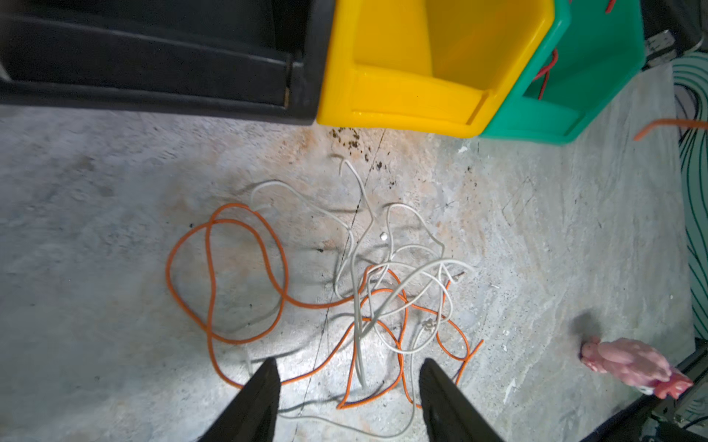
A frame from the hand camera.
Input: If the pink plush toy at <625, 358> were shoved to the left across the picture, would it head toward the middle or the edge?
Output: the middle
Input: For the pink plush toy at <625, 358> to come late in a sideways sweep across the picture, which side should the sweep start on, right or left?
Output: left
